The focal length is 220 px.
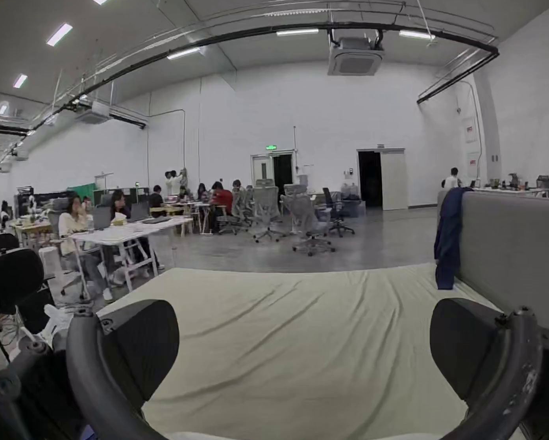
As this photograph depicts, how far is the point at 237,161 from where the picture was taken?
755.5 centimetres

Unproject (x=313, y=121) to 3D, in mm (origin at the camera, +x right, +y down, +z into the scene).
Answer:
(1247, -3264, 6838)

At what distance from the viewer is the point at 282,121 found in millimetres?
7030

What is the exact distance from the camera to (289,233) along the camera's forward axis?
479.4 centimetres

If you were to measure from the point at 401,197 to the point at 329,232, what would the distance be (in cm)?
385.5

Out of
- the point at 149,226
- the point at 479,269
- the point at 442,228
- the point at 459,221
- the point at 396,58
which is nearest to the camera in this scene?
the point at 479,269

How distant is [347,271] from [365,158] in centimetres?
651.4

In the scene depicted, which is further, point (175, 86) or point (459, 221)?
point (175, 86)

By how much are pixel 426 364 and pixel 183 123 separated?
9236 mm

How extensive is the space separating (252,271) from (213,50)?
6069mm

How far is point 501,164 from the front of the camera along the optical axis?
453.0cm

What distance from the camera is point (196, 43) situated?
10.183 ft

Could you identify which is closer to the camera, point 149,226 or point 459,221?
point 459,221

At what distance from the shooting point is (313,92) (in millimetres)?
6654

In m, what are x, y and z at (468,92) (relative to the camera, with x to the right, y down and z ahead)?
(6.564, -4.218, 4.717)

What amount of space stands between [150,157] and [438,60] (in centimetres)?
1175.8

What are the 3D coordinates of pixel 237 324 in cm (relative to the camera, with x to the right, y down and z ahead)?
(-17.5, 46.8, 94.2)

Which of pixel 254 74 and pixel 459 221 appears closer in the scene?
pixel 459 221

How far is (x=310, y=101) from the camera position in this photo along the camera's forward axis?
6.732m

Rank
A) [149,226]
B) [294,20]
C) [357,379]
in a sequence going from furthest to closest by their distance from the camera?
[294,20]
[149,226]
[357,379]

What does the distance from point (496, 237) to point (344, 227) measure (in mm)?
3737

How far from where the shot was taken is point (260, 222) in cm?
434.3

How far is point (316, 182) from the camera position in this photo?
282.35 inches
